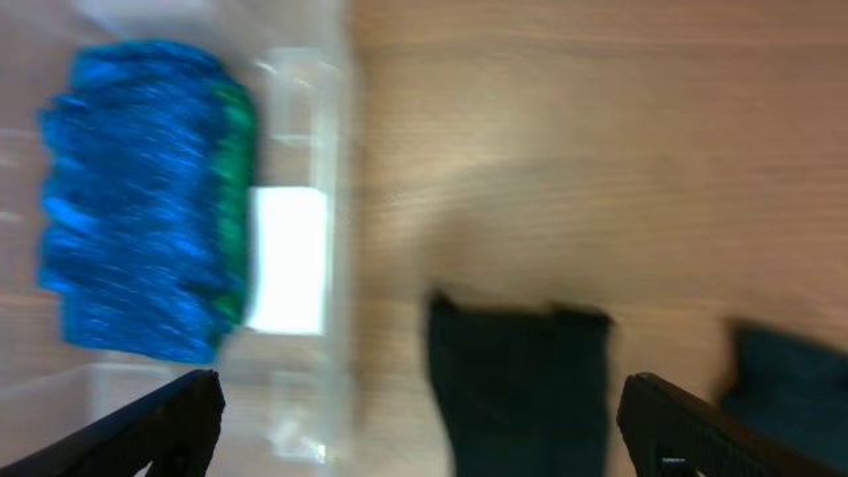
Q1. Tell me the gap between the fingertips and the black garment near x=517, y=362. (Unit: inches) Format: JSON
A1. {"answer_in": 11.0}

